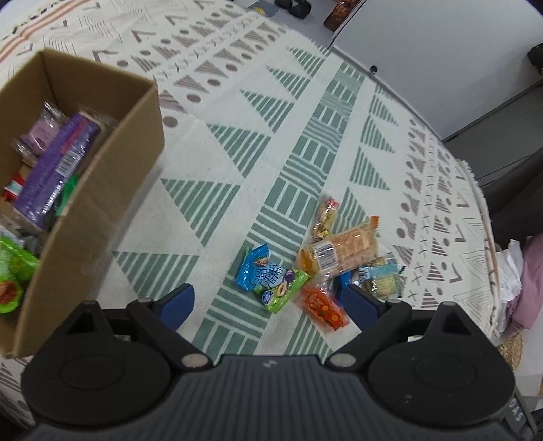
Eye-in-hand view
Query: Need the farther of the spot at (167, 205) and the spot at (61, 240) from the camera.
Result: Of the two, the spot at (167, 205) and the spot at (61, 240), the farther is the spot at (167, 205).
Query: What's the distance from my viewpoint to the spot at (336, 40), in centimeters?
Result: The distance from the camera to the spot at (336, 40) is 110.6 centimeters.
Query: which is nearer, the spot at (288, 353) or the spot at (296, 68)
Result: Looking at the spot at (288, 353) and the spot at (296, 68), the camera sits closer to the spot at (288, 353).
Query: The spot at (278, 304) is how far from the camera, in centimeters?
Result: In camera coordinates, the spot at (278, 304) has a depth of 21.2 centimeters.
